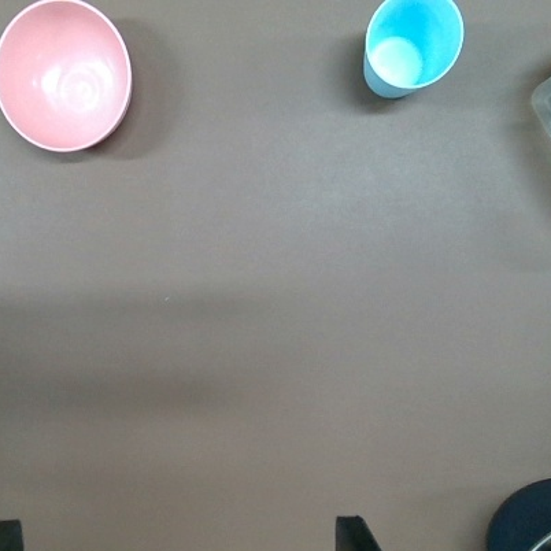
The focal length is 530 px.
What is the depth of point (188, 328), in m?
0.578
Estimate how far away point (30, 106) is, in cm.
52.5
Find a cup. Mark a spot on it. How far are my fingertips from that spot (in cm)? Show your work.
Where the fingertips would meet: at (182, 524), depth: about 16.4 cm
Cup: at (413, 34), depth: about 48.4 cm
Ahead = object depth - fingertip depth = 48.4 - 16.4 = 32.0 cm
Right of the fingertips: about 19.1 cm
Down from the fingertips: about -33.2 cm
Distance = sqrt(ahead^2 + right^2 + down^2) = sqrt(32.0^2 + 19.1^2 + (-33.2)^2) = 49.9 cm
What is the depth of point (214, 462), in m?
0.606
